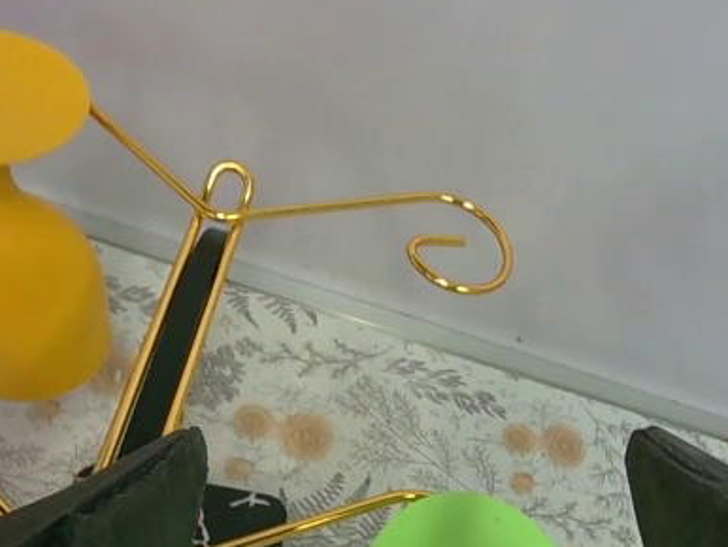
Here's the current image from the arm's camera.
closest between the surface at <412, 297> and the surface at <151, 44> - The surface at <151, 44>.
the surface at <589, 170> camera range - 0.495 m.
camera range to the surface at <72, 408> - 0.527 m.
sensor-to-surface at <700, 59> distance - 0.419 m.
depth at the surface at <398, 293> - 0.639 m.
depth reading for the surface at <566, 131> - 0.476 m.
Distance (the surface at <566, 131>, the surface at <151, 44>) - 0.272 m.
